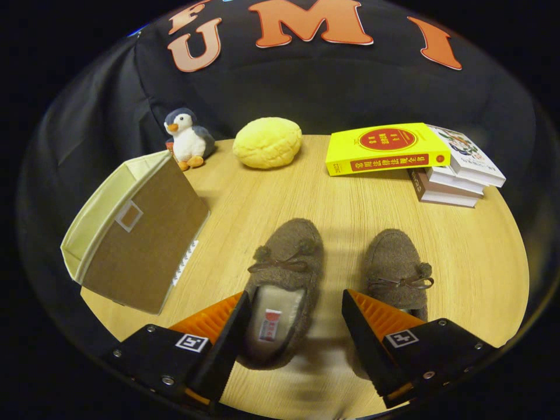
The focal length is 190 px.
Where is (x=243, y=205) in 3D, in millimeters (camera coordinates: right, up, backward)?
(-76, 11, -392)

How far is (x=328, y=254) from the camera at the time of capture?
27.7cm

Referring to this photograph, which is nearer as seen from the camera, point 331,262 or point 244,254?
point 331,262

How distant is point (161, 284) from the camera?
25.6cm

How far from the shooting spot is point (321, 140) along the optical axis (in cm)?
53.4

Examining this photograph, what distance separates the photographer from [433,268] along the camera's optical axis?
208 millimetres

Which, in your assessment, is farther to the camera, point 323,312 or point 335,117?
point 335,117

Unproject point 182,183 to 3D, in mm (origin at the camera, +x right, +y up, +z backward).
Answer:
(-167, 53, -297)

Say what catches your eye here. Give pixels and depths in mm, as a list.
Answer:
- wooden table (347, 198): 349 mm
- yellow bun-shaped cushion (267, 143): 394 mm
- storage box (135, 233): 207 mm
- plush penguin (185, 139): 493 mm

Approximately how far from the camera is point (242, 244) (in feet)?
1.056

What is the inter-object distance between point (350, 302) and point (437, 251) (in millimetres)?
224

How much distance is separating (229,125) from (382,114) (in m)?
0.588

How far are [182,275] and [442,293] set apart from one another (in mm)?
426

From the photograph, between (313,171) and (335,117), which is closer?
(313,171)

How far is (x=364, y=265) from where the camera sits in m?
0.218

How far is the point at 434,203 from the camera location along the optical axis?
0.957 feet

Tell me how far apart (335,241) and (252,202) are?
0.637 ft

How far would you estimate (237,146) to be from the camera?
415 millimetres
